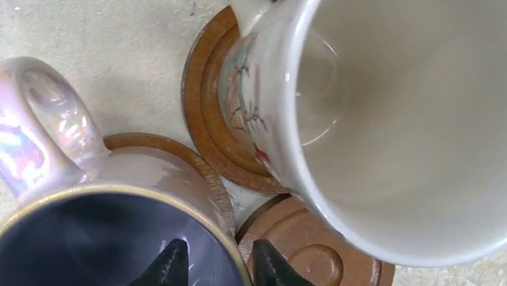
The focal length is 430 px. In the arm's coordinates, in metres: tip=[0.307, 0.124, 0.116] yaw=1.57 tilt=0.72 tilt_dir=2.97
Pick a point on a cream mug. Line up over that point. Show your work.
Cream mug: at (417, 80)
Where the gripper would land: (196, 194)
Gap right in the picture ~ 0.087 m
Gap up in the picture ~ 0.059 m
Picture right, in the arm's axes = (cos(yaw), sin(yaw)) = (cos(1.57), sin(1.57)) = (0.001, 1.000)
Picture up, in the arm's axes = (-sin(yaw), cos(yaw)) = (-1.000, 0.001)
Move = gap right * picture right + gap up * picture up = 0.087 * (0.001, 1.000) + 0.059 * (-1.000, 0.001) = (-0.059, 0.087) m
New position = tip + move = (0.307, 0.124) + (-0.059, 0.087) = (0.248, 0.211) m
Distance to move = sqrt((-0.059)**2 + 0.087**2) = 0.105 m
Lined up before the move (within 0.02 m)? 0.105 >= 0.02, so no
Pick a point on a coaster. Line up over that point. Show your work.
Coaster: at (352, 275)
Where the gripper would land: (196, 194)
Gap right in the picture ~ 0.099 m
Gap up in the picture ~ -0.055 m
Picture right, in the arm's axes = (cos(yaw), sin(yaw)) = (cos(1.57), sin(1.57)) = (0.001, 1.000)
Picture up, in the arm's axes = (-sin(yaw), cos(yaw)) = (-1.000, 0.001)
Move = gap right * picture right + gap up * picture up = 0.099 * (0.001, 1.000) + (-0.055) * (-1.000, 0.001) = (0.055, 0.099) m
New position = tip + move = (0.307, 0.124) + (0.055, 0.099) = (0.362, 0.223) m
Distance to move = sqrt(0.055**2 + 0.099**2) = 0.113 m
Lined up before the move (within 0.02 m)? 0.113 >= 0.02, so no
